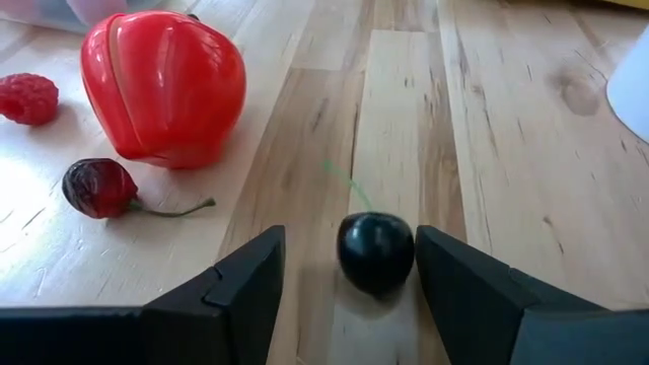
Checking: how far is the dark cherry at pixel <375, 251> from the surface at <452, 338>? ~3.0cm.
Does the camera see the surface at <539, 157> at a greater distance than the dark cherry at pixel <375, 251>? Yes.
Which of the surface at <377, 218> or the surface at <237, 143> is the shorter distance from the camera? The surface at <377, 218>.
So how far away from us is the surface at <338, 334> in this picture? ~9.9cm.
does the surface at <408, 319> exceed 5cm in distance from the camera Yes.
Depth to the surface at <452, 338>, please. ~8.3cm.
